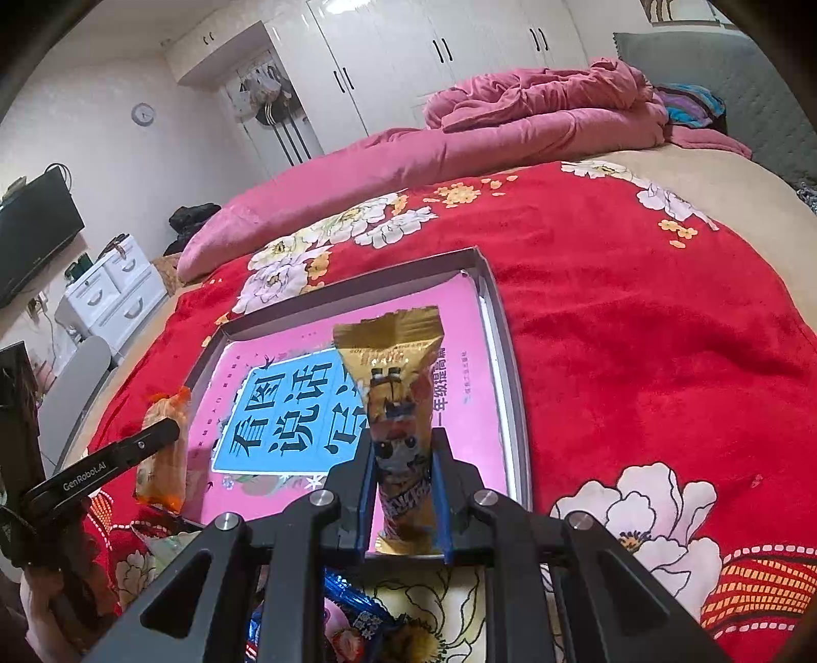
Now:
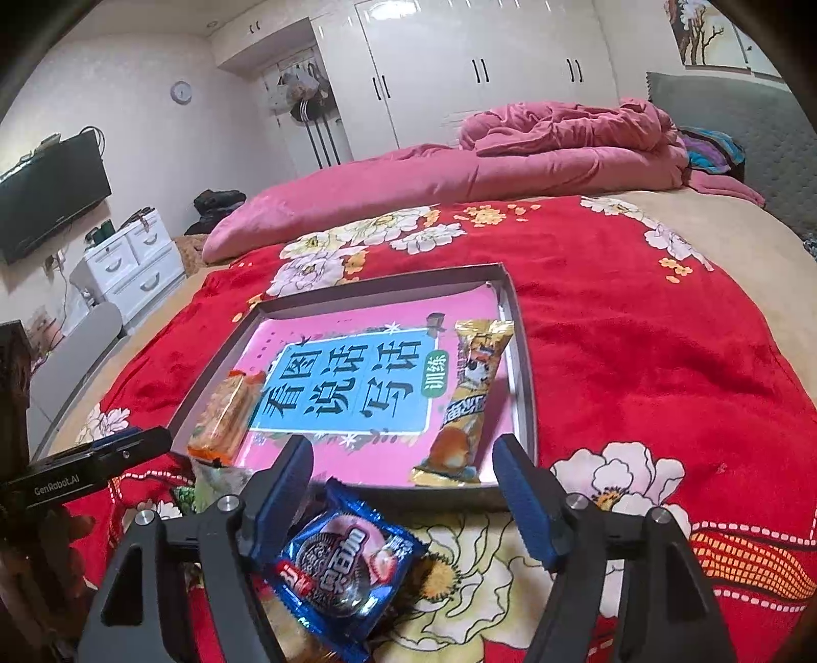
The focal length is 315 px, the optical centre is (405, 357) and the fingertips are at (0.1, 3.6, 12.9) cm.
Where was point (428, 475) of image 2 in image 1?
[391, 542]
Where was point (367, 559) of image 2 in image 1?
[330, 639]
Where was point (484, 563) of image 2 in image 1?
[472, 631]
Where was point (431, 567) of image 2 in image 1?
[412, 635]
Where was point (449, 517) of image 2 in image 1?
[431, 576]
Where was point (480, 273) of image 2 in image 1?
[452, 262]
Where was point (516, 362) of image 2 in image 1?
[502, 368]
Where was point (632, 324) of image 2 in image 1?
[639, 304]
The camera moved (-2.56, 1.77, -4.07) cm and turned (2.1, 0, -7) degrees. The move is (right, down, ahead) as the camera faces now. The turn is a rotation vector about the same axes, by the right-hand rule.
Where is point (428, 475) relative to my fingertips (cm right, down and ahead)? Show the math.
Match in image 1: (391, 542)
Lens distortion: too large to triangulate
Depth ~ 16.7 cm
Right of the camera ~ 1.3 cm
Down from the camera ~ 6.6 cm
From the fingertips = (right, down, depth) - fingertips = (1.3, 6.6, 16.7) - (0.1, 3.6, 12.9) = (1.2, 3.0, 3.8) cm
Between the fingers? no
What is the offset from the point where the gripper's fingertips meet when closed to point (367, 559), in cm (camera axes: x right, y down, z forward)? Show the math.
Match in image 1: (330, 639)
Lens distortion: too large to triangulate
Depth ~ 11.9 cm
Right of the camera ~ -1.7 cm
Down from the camera ~ 9.0 cm
From the fingertips = (right, down, depth) - fingertips = (-1.7, 9.0, 11.9) - (0.1, 3.6, 12.9) = (-1.8, 5.4, -1.0) cm
Between the fingers? no
